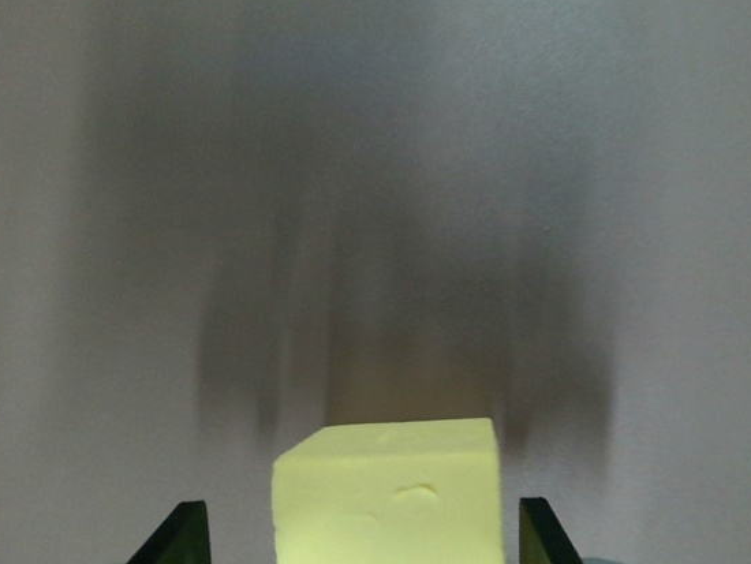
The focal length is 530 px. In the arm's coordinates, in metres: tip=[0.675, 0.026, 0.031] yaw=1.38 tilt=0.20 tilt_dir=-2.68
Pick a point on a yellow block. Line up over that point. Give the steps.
Yellow block: pixel (387, 510)
Going straight down, the gripper lands at: (365, 507)
Error right in the picture ≈ 0.010 m
Error up in the picture ≈ 0.006 m
Picture right, in the arm's axes = (cos(yaw), sin(yaw)) = (cos(1.38), sin(1.38)) = (0.190, 0.982)
Picture up, in the arm's axes = (-sin(yaw), cos(yaw)) = (-0.982, 0.190)
Move = error right × picture right + error up × picture up = 0.010 × (0.190, 0.982) + 0.006 × (-0.982, 0.190) = (-0.004, 0.011) m
New position = tip + move = (0.675, 0.026) + (-0.004, 0.011) = (0.671, 0.037) m
Length of the move = √((-0.004)² + 0.011²) = 0.012 m
Lined up before moving (within 0.02 m)? 0.012 < 0.02, so yes
